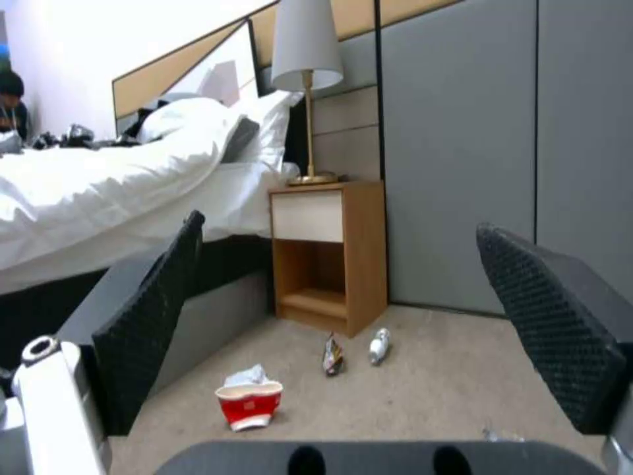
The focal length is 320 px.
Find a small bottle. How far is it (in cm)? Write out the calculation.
Pixel: (378, 346)
Edges: (371, 362), (387, 330)
Span in the image = √((387 - 371)² + (362 - 330)²) = 36 px
True span ≈ 10.8 cm
Depth = focal length × true span / span in the image = 320 × 10.8 / 36 = 96.0 cm
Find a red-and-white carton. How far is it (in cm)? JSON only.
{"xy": [250, 405], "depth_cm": 78.0}
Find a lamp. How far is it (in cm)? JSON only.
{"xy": [307, 80], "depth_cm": 135.3}
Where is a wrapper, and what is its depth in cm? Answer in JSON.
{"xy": [333, 355], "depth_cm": 99.9}
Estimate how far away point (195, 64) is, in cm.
189.1
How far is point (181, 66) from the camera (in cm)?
200.1
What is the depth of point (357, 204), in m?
1.209
